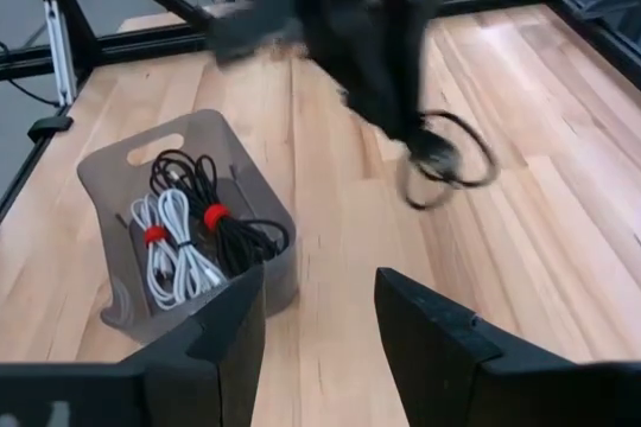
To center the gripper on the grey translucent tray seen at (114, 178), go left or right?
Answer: Left.
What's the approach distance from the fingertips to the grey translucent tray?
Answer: Roughly 25.8 centimetres.
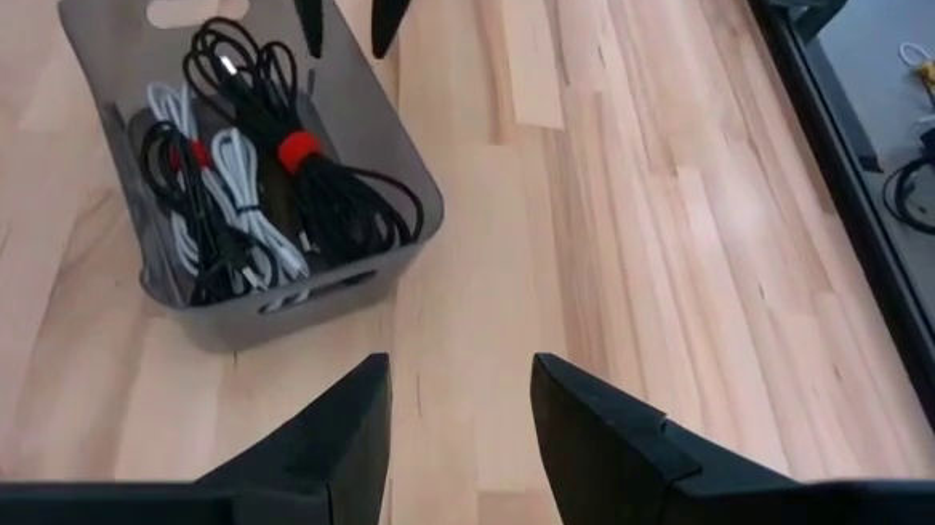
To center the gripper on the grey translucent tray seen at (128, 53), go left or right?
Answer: Left.
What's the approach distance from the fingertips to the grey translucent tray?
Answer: Roughly 22.3 centimetres.
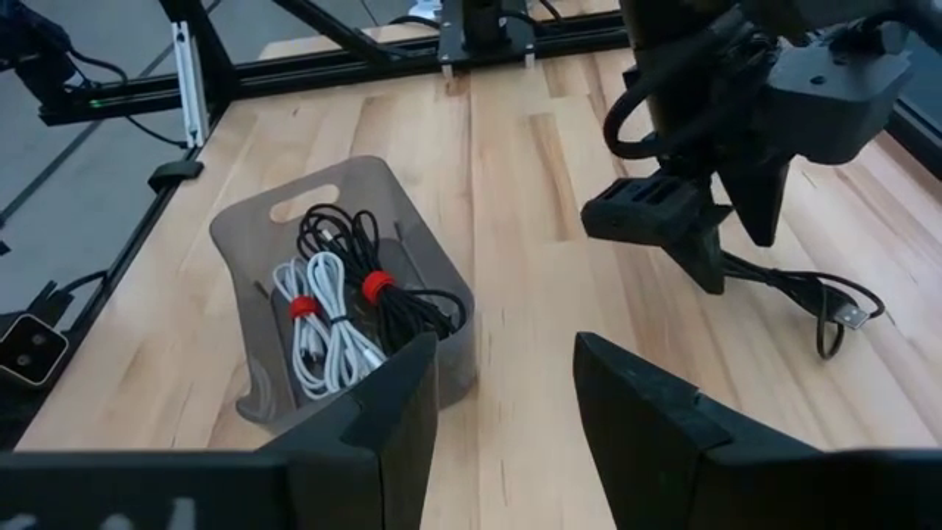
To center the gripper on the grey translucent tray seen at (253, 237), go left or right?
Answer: Left.
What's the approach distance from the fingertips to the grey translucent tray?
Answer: Roughly 25.9 centimetres.
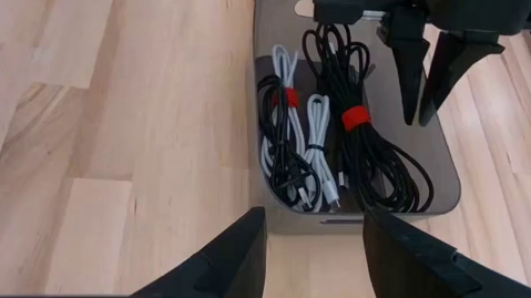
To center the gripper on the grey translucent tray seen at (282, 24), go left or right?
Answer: Left.
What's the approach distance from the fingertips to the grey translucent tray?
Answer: Roughly 23.7 centimetres.
